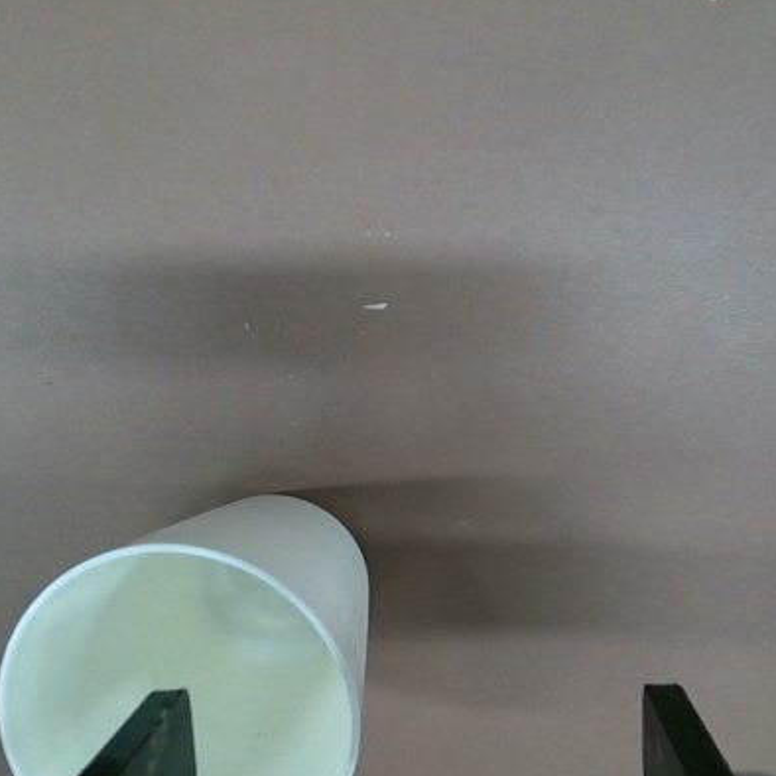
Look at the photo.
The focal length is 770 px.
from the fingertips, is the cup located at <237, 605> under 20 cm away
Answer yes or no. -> Yes.
